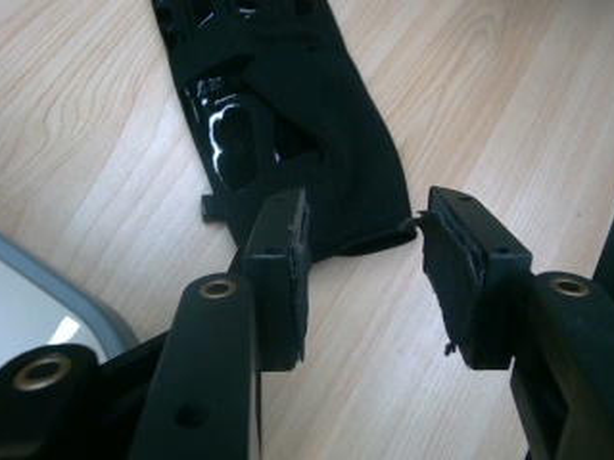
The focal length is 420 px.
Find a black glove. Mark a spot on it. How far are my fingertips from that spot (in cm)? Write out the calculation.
Where the fingertips would meet: at (358, 212), depth ≈ 10.8 cm
Black glove: at (284, 119), depth ≈ 21.1 cm
Forward = object depth - fingertip depth = 21.1 - 10.8 = 10.3 cm
Right of the fingertips ≈ -3.2 cm
Down from the fingertips ≈ -5.1 cm
Total distance = sqrt(forward^2 + right^2 + down^2) = sqrt(10.3^2 + (-3.2)^2 + (-5.1)^2) = 11.9 cm
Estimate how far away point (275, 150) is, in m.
0.21
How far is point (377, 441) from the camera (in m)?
0.18
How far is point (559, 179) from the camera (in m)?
0.24
